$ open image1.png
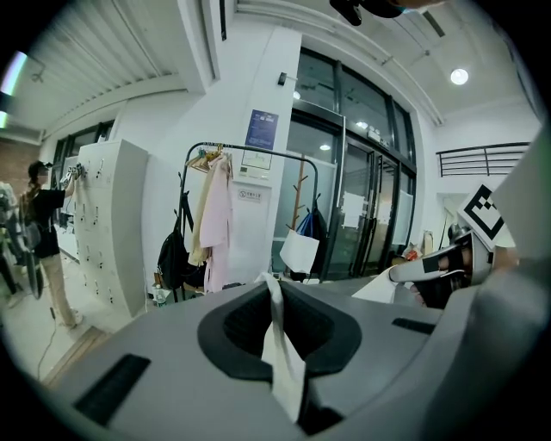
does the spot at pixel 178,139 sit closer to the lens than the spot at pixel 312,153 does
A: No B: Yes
B

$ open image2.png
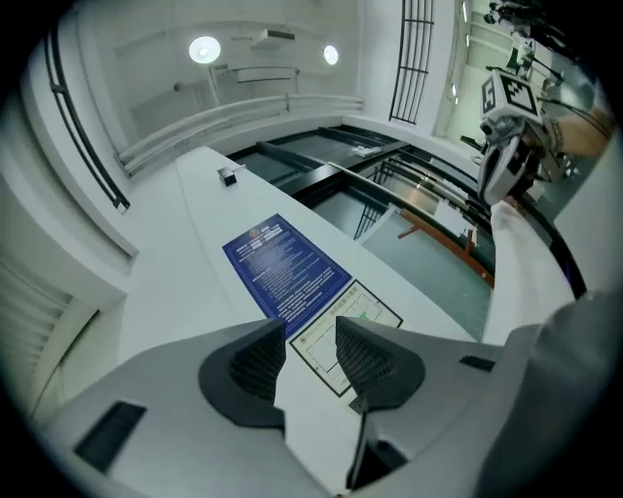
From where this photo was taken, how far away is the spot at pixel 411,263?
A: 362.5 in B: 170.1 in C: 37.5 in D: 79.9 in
C

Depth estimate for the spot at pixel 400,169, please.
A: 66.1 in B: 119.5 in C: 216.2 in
A

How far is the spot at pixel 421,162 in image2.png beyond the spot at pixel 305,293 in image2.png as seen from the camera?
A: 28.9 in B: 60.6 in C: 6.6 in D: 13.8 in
B

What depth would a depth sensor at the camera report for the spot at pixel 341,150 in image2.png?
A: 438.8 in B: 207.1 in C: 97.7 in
C

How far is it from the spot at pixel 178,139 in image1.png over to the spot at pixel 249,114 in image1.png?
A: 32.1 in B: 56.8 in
A

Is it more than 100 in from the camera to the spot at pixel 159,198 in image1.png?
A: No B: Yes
A

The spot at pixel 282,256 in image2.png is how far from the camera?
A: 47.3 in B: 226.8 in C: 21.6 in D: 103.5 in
C

